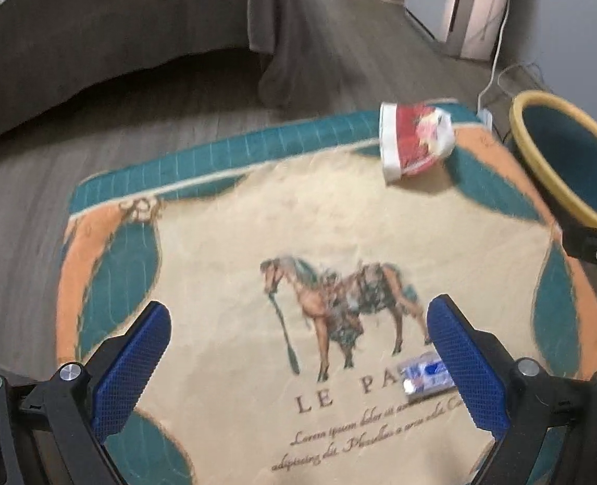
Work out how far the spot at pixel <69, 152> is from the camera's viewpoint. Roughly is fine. 68cm.
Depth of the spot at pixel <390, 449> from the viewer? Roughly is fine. 19cm.
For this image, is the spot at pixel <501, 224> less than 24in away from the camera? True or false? True.
